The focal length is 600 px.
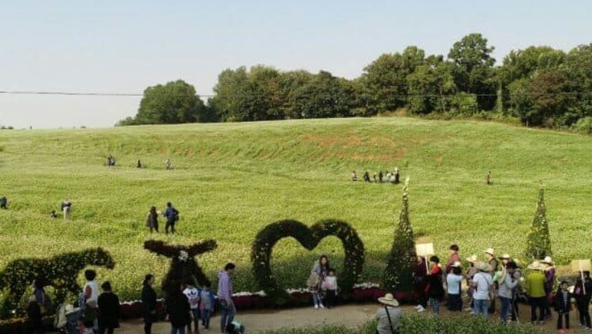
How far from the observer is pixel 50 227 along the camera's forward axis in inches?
1399

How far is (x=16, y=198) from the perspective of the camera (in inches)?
1737

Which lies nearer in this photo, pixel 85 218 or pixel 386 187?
pixel 85 218

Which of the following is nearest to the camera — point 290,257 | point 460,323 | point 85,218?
point 460,323

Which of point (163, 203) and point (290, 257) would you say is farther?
point (163, 203)

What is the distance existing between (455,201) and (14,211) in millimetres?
31333

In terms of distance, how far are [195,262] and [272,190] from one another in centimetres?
2958

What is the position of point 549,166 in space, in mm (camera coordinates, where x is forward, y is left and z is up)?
(63895, -27141, 42)

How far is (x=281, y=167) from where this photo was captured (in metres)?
65.6

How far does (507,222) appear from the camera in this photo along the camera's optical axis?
38669 mm

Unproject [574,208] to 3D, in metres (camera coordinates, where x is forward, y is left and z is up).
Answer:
(43.49, -20.44, -3.07)

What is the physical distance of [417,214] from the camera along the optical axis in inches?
1632

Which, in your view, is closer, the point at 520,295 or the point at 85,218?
the point at 520,295

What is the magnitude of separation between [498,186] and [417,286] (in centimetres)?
3566

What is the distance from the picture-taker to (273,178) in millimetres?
57358

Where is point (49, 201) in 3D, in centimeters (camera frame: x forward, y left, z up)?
(4353, 1750, -249)

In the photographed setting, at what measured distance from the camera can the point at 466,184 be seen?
54.5 m

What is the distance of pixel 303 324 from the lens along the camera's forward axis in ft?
64.2

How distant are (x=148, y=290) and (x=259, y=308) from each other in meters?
5.55

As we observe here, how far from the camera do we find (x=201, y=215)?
4020 cm

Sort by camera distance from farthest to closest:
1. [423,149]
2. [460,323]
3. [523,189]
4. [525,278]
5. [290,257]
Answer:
1. [423,149]
2. [523,189]
3. [290,257]
4. [525,278]
5. [460,323]

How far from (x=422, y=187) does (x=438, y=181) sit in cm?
432

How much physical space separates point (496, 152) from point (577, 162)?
30.4ft
